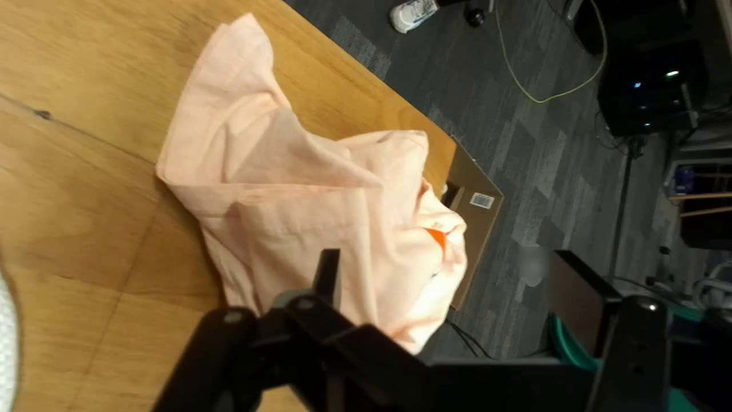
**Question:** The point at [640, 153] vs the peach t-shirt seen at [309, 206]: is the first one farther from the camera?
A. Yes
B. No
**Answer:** A

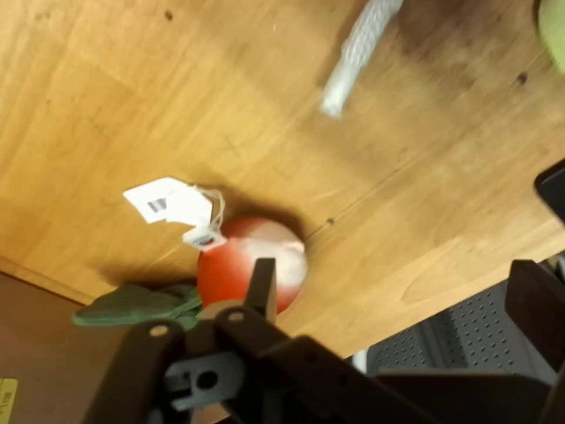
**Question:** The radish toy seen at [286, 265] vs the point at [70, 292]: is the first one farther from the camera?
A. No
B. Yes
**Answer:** A

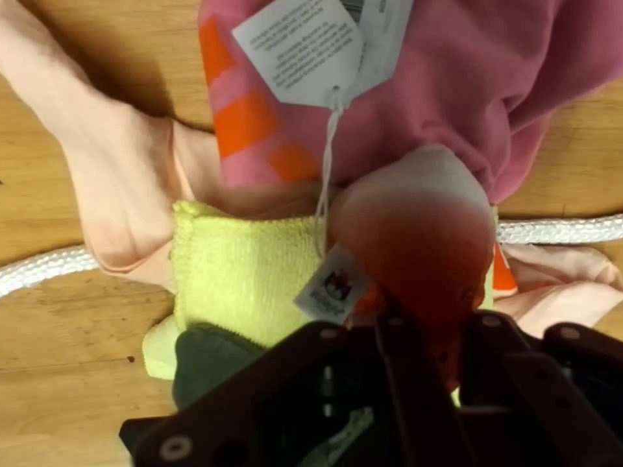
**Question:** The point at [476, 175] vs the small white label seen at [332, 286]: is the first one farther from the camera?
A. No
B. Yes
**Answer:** B

